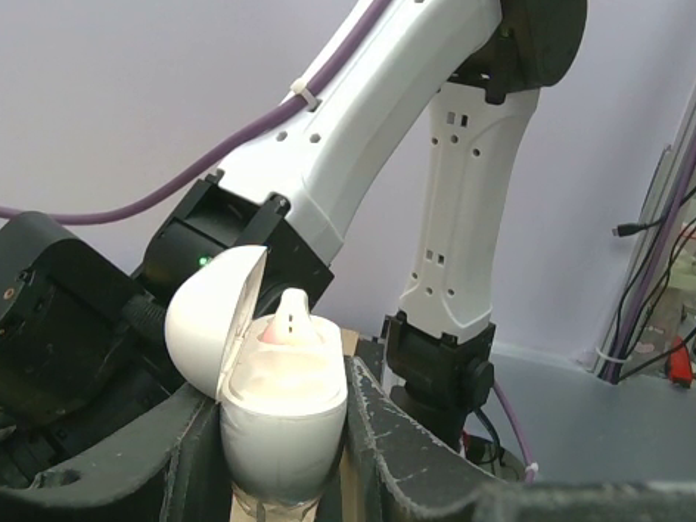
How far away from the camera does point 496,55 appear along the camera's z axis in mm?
356

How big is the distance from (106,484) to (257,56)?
2.395ft

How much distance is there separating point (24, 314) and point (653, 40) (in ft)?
2.365

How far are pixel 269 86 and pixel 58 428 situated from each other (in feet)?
1.972

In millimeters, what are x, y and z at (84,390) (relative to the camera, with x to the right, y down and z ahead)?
(-97, 47, 205)

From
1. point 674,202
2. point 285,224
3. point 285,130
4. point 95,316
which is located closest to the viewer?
point 95,316

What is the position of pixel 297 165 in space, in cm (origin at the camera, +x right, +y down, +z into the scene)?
(-2.4, -4.4, 26.8)

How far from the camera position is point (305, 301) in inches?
5.28

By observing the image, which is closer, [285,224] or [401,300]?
[285,224]

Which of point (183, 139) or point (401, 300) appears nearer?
point (401, 300)

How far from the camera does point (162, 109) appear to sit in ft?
2.525

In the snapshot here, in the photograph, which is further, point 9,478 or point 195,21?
point 195,21

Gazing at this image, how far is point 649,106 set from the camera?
69.5 cm

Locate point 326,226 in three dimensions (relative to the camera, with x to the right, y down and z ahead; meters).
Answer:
(-0.011, -0.017, 0.279)

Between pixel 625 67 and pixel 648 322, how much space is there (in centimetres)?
32.2

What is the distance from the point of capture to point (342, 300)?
82.6 cm

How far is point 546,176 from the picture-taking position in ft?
2.413

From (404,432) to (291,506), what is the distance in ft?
0.103

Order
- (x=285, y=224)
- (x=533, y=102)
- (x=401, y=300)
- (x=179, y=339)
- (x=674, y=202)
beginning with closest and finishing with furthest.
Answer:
(x=179, y=339)
(x=285, y=224)
(x=533, y=102)
(x=401, y=300)
(x=674, y=202)

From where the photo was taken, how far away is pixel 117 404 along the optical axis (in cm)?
21.5

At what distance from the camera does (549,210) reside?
2.453ft

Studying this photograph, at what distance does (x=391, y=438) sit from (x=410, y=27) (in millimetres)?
250

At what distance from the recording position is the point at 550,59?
36.3 centimetres
